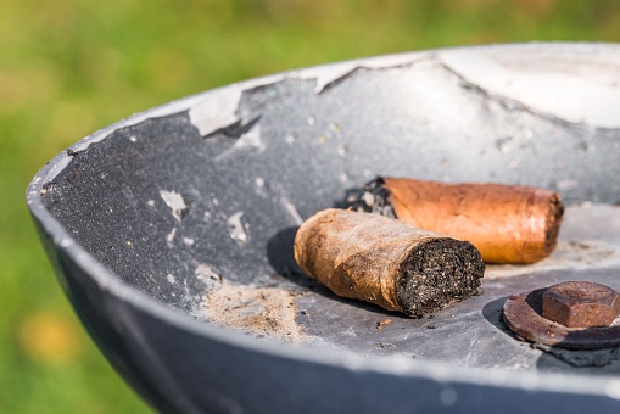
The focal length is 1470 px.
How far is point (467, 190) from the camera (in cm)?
33.1
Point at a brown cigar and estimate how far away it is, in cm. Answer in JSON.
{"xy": [476, 214], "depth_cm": 32.5}
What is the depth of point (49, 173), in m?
0.288
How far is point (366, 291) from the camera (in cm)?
30.2
